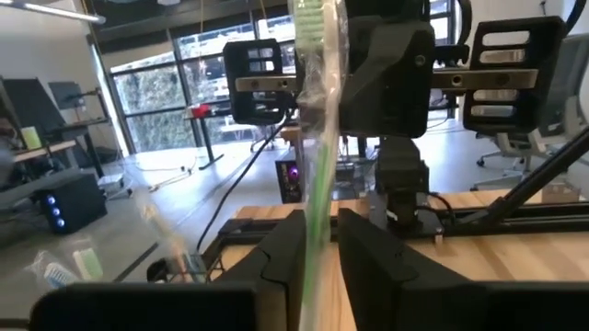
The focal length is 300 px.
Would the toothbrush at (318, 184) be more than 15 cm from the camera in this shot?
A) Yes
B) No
B
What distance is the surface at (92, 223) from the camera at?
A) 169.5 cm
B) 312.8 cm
B
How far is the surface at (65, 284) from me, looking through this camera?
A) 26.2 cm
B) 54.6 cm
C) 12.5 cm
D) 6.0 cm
A
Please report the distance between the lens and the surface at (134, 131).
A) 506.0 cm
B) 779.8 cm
A
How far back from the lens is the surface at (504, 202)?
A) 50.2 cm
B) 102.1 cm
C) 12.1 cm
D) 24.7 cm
A
